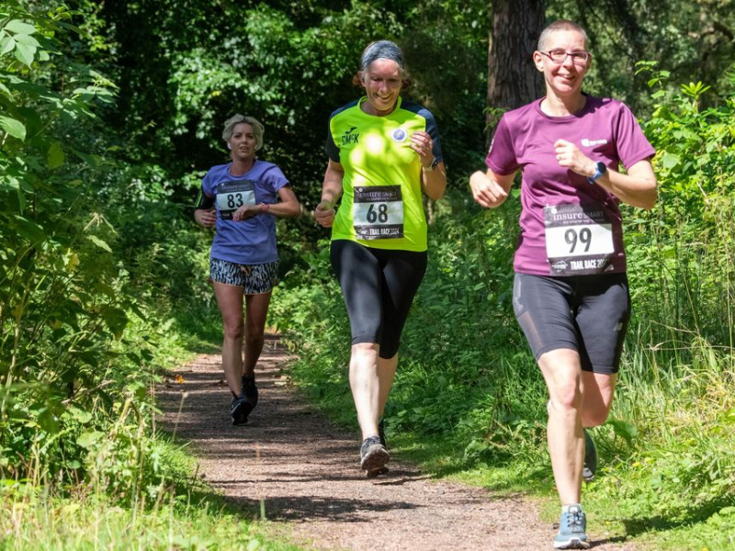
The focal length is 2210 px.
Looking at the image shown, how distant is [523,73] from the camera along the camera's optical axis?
26243mm

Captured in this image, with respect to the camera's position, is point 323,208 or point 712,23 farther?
point 712,23

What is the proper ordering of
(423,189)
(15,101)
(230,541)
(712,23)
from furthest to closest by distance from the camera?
(712,23) > (423,189) > (15,101) > (230,541)

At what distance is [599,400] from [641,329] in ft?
12.6

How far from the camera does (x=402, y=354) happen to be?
17876 millimetres

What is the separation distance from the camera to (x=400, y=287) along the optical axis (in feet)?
40.3

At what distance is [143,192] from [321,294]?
20.2 meters

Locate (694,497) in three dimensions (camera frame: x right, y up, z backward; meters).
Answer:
(1.42, -0.97, -9.63)

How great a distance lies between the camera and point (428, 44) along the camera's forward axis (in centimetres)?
3941

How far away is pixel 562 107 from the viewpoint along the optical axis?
368 inches

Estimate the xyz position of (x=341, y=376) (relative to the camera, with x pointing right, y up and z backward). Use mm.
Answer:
(-231, -887, -19499)

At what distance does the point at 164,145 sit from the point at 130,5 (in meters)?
3.84

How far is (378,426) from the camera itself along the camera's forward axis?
11914 mm

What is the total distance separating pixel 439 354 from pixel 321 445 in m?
1.97

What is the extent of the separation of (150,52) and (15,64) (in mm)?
42030

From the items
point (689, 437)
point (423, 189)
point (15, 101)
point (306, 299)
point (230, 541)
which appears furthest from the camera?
point (306, 299)

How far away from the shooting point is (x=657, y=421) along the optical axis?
36.1ft

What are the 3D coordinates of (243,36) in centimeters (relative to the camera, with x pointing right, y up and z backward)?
(-285, 548, -5058)

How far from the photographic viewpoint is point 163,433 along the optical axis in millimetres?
14182

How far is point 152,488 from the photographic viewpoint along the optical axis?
8.39 meters

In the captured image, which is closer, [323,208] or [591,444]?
[591,444]

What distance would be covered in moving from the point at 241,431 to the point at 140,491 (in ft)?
24.9

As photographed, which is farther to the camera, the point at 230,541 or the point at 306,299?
the point at 306,299
